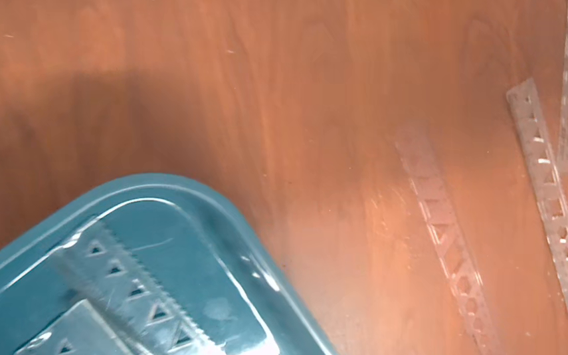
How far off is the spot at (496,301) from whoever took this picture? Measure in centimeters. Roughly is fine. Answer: Close to 36 cm.
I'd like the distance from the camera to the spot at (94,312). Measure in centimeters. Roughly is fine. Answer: The camera is 25 cm from the spot at (94,312).
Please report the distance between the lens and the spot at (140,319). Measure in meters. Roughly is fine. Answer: Somewhere near 0.26 m.
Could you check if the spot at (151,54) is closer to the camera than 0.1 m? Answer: No
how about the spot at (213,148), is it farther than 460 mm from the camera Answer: No
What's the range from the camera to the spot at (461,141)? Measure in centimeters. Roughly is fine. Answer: It's 33 cm away.
